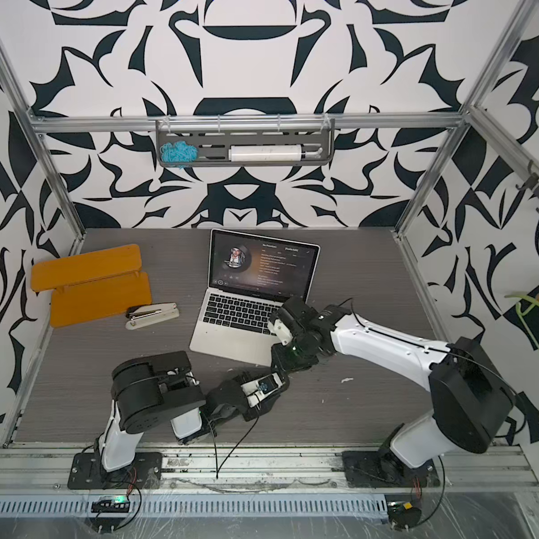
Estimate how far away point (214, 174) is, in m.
1.097
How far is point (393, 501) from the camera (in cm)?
72.6
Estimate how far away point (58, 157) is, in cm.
103.4
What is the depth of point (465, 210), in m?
0.951
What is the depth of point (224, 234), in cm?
94.7
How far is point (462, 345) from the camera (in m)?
0.477
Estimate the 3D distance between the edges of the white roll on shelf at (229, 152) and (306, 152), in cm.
20.5
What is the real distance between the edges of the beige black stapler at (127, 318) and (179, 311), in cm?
14.8
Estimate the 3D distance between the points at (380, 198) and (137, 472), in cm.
108.1
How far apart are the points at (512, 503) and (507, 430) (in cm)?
16.0
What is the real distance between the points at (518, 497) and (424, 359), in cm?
54.6
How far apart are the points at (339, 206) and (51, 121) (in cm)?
93.2
